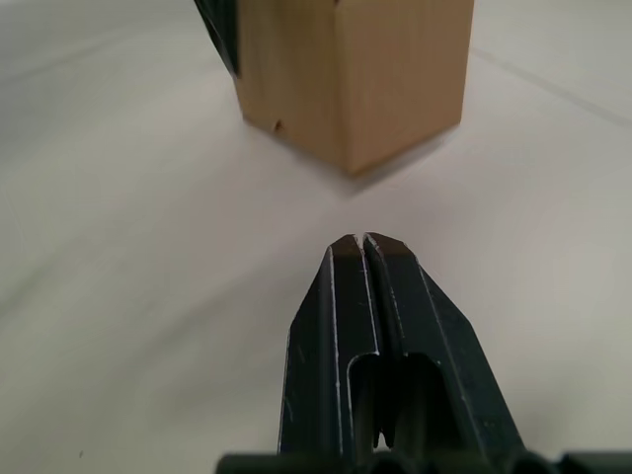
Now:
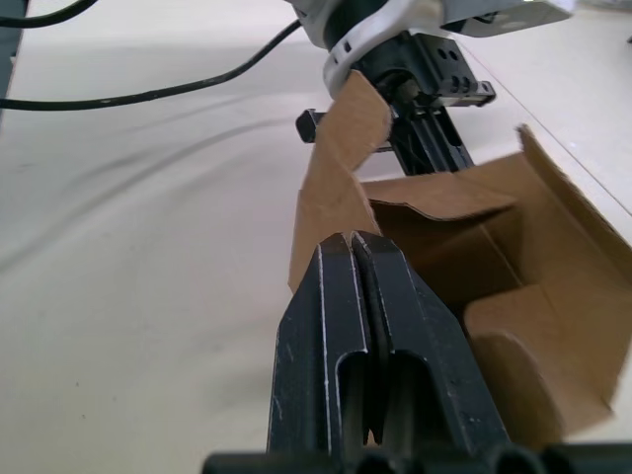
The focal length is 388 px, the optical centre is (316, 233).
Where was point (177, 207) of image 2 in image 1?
[31, 167]
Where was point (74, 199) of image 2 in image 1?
out of view
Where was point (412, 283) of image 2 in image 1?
on the gripper
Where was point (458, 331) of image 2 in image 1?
on the gripper
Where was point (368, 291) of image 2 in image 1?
on the gripper
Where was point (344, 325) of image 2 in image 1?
on the gripper
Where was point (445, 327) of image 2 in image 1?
on the gripper
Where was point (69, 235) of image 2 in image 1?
out of view
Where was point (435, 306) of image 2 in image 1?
on the gripper
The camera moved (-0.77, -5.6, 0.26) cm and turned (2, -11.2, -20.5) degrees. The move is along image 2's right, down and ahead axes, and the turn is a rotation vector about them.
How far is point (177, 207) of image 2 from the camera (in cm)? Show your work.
In image 1: (31, 167)
Lens distortion: small
Corrected for the turn = (31, 167) rotated by (-2, 11.2, 20.5) degrees = (167, 114)
Disparity in y = 114 − 207 = -93 px
Pixels from centre = 114 − 233 = -119 px
Depth = (focal length × move down − pixels from centre × move ahead) / disparity = (388 × (-5.6) − (-119) × 0.26) / (-93) = (-2172.8 − (-30.94)) / (-93) = -2141.86 / (-93) = 23.0 cm
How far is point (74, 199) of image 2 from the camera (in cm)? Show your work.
In image 1: out of view, so can't triangulate
Estimated depth ≈ 22.1 cm
